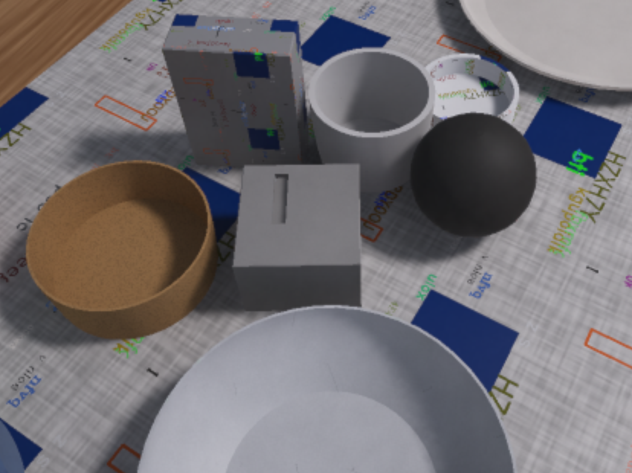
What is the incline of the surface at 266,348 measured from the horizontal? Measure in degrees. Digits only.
55
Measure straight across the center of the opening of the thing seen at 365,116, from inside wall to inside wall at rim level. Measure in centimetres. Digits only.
6.3
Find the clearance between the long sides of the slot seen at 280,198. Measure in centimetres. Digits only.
0.7
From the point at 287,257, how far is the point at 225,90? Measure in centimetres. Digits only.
10.0
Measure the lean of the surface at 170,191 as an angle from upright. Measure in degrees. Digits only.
4
